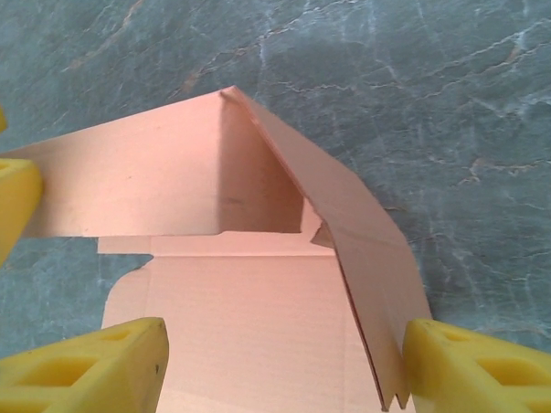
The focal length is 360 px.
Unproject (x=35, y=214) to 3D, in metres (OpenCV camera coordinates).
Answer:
(-0.096, 0.003, 0.143)

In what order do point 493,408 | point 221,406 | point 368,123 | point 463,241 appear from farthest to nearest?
1. point 221,406
2. point 368,123
3. point 463,241
4. point 493,408

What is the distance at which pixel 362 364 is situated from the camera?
0.539 ft

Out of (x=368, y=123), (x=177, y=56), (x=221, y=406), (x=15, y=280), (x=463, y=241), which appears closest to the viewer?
(x=463, y=241)

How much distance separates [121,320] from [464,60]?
0.262 metres

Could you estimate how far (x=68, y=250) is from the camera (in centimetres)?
30.4

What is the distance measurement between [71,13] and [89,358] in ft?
1.330

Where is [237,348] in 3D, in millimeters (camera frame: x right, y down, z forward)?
(-21, 79, 201)

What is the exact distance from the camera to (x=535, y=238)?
0.447ft

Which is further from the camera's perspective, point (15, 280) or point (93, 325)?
point (15, 280)

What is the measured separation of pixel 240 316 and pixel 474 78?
0.168 m

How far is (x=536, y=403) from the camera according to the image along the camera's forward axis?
57mm

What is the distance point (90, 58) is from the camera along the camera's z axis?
330 mm

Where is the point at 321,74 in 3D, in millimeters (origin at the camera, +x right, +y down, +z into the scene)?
(26, -74, 198)

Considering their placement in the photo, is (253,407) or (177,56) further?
(177,56)

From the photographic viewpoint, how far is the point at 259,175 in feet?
0.348

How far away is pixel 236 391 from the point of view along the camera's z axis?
0.197m

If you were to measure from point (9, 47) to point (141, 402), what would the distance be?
51.0 cm

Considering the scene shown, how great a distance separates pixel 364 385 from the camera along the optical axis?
16.2 centimetres

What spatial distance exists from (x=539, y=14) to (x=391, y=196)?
0.098m

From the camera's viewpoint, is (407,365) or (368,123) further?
(368,123)

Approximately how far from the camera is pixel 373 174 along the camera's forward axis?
17.4 centimetres

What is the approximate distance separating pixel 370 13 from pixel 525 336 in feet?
0.552
